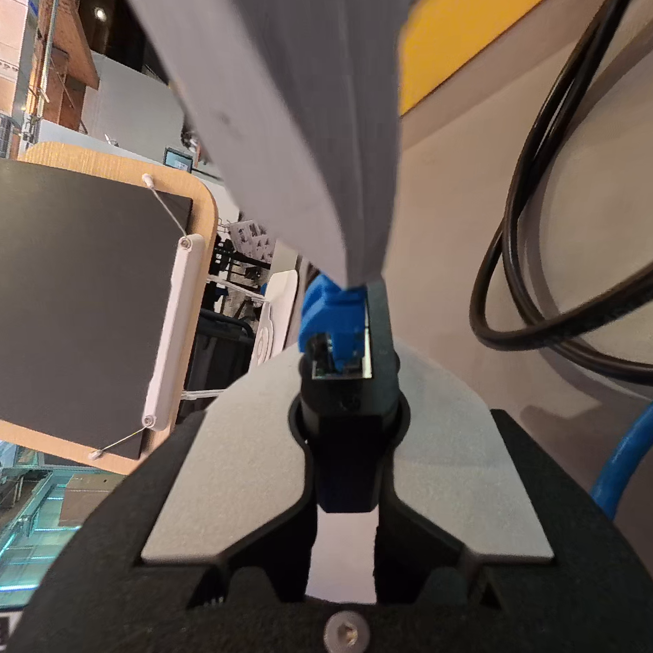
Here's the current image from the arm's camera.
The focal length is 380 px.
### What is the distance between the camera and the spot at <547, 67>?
About 18.2cm

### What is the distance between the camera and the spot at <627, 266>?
About 12.2cm

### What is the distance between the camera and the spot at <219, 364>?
About 177.6cm

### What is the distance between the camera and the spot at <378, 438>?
About 8.1cm

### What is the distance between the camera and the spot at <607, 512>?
About 9.4cm

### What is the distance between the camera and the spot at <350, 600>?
About 21.7cm

